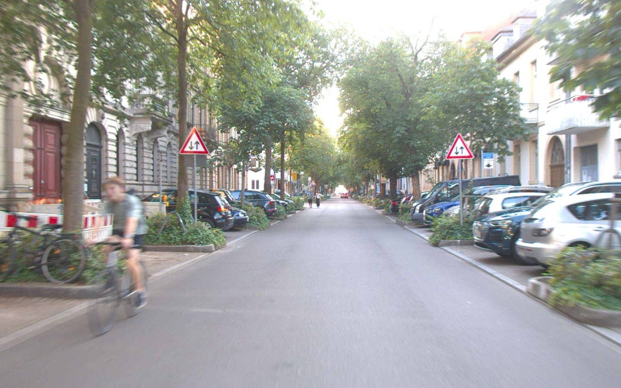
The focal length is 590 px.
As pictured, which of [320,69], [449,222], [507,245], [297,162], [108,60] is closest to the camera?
[507,245]

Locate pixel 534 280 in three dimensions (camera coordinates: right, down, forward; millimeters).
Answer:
(3553, 1316, 9239)

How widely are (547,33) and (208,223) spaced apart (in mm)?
11122

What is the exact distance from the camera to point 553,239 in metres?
10.4

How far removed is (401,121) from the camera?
29.7 m

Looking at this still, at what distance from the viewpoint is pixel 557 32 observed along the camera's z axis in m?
8.49

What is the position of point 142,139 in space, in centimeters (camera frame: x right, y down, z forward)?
(-858, -263, 3011)

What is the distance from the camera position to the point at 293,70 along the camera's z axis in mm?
35994

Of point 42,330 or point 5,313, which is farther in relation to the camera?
point 5,313

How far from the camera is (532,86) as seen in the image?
2942 centimetres

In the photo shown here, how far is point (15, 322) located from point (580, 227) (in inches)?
353

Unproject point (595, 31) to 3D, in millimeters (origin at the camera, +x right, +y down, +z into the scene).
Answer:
(4357, -2366, 8844)

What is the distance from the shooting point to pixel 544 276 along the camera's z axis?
9553mm

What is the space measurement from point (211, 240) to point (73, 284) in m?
7.55

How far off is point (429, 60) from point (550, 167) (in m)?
7.48

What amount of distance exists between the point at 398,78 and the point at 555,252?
23684 millimetres

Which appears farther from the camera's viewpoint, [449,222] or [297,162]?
[297,162]

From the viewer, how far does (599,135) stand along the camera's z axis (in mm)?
21798

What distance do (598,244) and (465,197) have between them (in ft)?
31.6

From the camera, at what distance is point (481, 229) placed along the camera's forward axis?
43.5 ft

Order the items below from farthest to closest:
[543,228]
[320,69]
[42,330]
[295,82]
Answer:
[320,69], [295,82], [543,228], [42,330]

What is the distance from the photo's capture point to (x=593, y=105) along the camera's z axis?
7608 mm

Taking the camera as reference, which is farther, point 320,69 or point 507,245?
point 320,69
